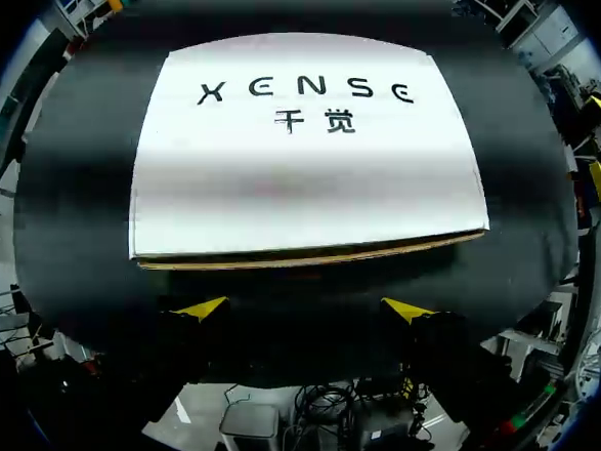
Operator: In three-dimensional space, how far apart are the box at (306,148) and pixel (147,350)? [inches]
Robot: about 4 in
Operator: What's the z-distance of the box at (306,148) from the camera? [inches]
Robot: about 3 in
Operator: distance from pixel (322,221) to pixel (265,94)? [inches]
Robot: about 3 in
Operator: Pixel (312,267) and pixel (322,221): which is further from the camera?
Robot: pixel (312,267)
Operator: How far away does pixel (428,231) sit from the point where this was shot? [inches]
Robot: about 3 in
Operator: Pixel (199,64) — depth? [inches]
Robot: about 4 in
Operator: Pixel (147,350) or pixel (265,94): which one is nearer the camera?
Robot: pixel (147,350)
